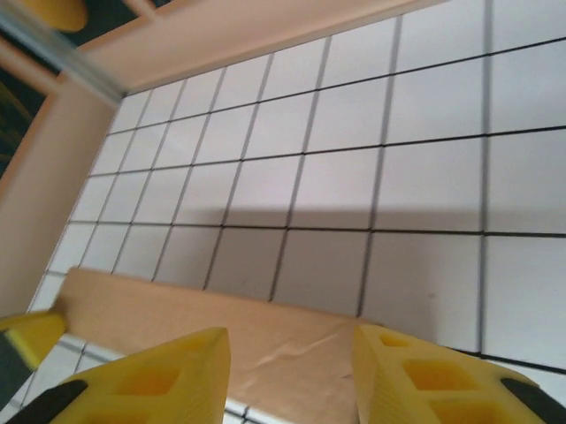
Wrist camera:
nearer item, point (x=267, y=57) vs point (x=442, y=322):
Point (x=442, y=322).
estimated depth of point (x=344, y=157):
40 centimetres.
Distance (point (x=344, y=157), point (x=72, y=94)):
66 centimetres.
Euclidean distance point (x=271, y=103) to point (x=267, y=57):
10 centimetres.
farther item, point (x=271, y=103) vs point (x=72, y=94):
Point (x=72, y=94).
line length point (x=289, y=261) to point (x=442, y=322):
16 centimetres.
distance camera to point (x=312, y=99):
47 centimetres.
